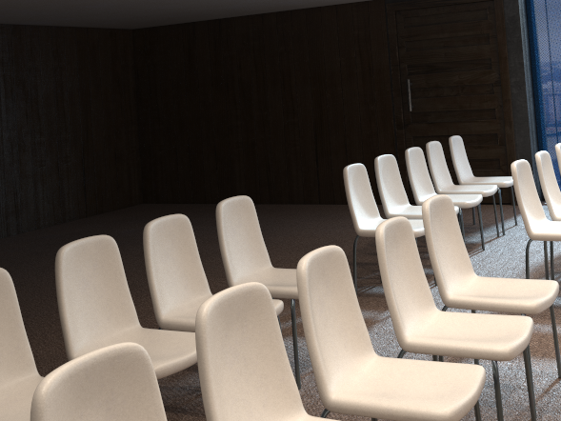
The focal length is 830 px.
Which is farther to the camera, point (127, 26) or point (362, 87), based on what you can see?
point (127, 26)

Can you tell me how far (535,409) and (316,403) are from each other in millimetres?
993

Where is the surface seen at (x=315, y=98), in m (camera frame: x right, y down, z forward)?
(0.44, -1.38, 10.37)

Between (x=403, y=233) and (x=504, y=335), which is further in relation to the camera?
(x=403, y=233)

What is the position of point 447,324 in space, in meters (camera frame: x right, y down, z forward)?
(0.69, 0.46, 3.60)

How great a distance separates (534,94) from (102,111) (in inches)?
219

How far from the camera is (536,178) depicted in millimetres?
9358

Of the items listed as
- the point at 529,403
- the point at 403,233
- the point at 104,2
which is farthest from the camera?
the point at 104,2

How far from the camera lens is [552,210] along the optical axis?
227 inches

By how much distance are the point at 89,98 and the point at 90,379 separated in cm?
931

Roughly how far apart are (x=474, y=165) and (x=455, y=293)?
229 inches

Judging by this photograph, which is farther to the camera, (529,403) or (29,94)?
(29,94)

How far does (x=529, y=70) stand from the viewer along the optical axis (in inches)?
364

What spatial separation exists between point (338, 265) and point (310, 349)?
0.39 metres

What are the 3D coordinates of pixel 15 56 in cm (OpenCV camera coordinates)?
(-315, -181, 982)

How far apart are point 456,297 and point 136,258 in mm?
4593

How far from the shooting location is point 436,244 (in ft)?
13.5

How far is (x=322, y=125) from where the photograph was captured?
10.4 meters

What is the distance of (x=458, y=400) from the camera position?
276 centimetres

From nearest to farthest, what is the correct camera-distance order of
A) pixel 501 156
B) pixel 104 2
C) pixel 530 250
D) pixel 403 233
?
pixel 403 233 → pixel 530 250 → pixel 104 2 → pixel 501 156

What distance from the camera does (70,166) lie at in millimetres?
10717

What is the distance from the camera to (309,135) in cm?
1050

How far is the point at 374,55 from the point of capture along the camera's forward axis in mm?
9884
